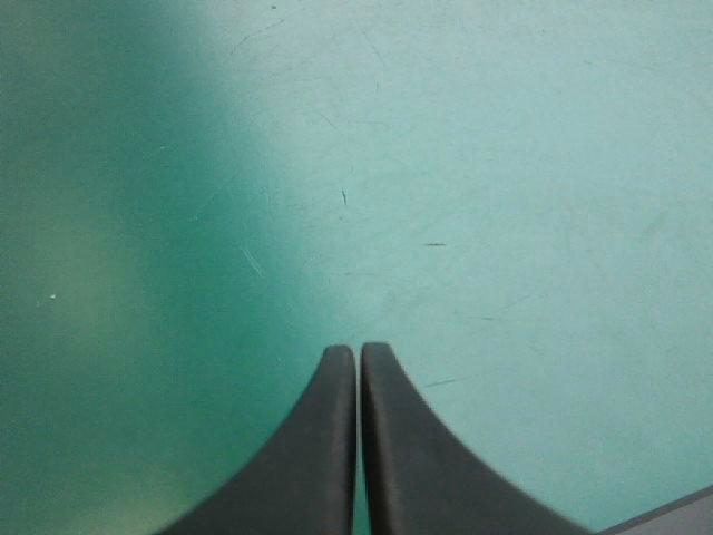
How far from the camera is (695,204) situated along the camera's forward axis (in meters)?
0.25

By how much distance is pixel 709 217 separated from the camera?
0.25m

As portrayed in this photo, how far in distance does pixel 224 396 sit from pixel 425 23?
227 millimetres

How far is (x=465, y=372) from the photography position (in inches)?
9.05

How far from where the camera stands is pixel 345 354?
4.32 inches

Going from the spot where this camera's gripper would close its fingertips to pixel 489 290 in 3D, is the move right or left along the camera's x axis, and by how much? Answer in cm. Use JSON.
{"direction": "right", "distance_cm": 5.9}

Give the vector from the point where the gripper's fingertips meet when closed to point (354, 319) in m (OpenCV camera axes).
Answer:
(0.000, 0.004, 0.124)

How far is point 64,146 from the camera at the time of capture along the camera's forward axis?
0.30m

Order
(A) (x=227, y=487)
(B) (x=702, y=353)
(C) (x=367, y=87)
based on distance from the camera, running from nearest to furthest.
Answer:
(A) (x=227, y=487), (B) (x=702, y=353), (C) (x=367, y=87)

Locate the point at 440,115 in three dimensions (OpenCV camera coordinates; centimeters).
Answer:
(4.6, -6.5, 28.7)

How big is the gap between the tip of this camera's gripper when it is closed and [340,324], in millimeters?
124

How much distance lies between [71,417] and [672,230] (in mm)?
274

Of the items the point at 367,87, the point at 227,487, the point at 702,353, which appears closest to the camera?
the point at 227,487

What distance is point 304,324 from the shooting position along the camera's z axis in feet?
0.80

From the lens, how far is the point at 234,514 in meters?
0.06

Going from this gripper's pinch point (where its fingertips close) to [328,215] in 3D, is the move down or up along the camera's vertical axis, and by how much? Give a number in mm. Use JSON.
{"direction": "up", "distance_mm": 43}

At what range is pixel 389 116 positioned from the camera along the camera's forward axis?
29.0 centimetres

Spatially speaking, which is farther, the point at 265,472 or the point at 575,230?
the point at 575,230

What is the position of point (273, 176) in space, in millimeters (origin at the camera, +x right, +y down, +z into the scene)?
(-40, -32, 279)

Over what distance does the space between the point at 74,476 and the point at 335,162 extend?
0.18 meters

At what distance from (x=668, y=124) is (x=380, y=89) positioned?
14.4 centimetres

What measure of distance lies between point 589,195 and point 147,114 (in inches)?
9.15

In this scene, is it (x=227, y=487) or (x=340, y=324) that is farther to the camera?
(x=340, y=324)

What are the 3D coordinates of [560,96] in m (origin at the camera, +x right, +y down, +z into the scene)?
(0.107, -0.074, 0.285)

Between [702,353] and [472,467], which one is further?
[702,353]

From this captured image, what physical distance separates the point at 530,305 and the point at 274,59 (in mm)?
193

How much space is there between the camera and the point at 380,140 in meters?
0.28
